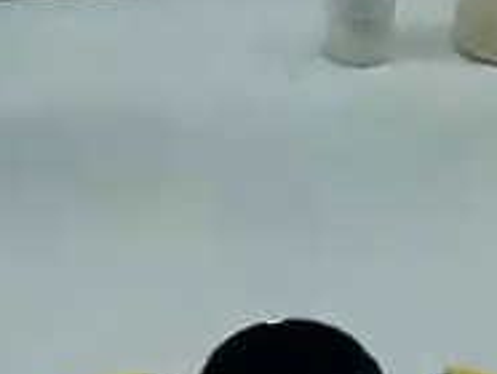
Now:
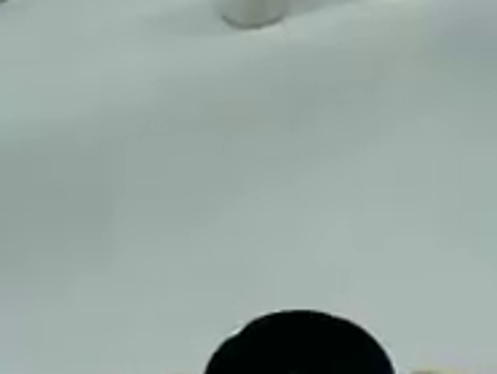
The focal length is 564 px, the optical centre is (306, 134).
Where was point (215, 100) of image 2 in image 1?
[289, 122]
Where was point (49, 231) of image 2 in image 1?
[97, 195]
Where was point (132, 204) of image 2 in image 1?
[177, 193]
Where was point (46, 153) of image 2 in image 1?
[122, 130]
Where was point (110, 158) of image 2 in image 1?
[175, 149]
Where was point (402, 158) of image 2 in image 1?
[443, 219]
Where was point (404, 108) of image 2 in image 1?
[466, 173]
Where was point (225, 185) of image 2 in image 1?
[266, 199]
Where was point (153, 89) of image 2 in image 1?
[238, 99]
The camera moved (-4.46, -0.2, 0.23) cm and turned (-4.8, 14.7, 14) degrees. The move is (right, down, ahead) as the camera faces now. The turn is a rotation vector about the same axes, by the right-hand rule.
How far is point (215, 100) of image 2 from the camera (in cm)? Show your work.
Same point in image 1: (289, 122)
Lens distortion: small
Without the rotation = (289, 122) rotated by (4.8, -14.7, -14) degrees = (132, 96)
Shift in x = 132 - 215 = -83 px
Pixels from centre = 132 - 306 = -174 px
Depth = (focal length * move right - pixels from centre * move ahead) / shift = (564 * (-4.46) - (-174) * 0.23) / (-83) = (-2515.44 - (-40.02)) / (-83) = -2475.42 / (-83) = 29.8 cm
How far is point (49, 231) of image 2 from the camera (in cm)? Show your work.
Same point in image 1: (97, 195)
Lens distortion: too large to triangulate
Depth ~ 23.7 cm
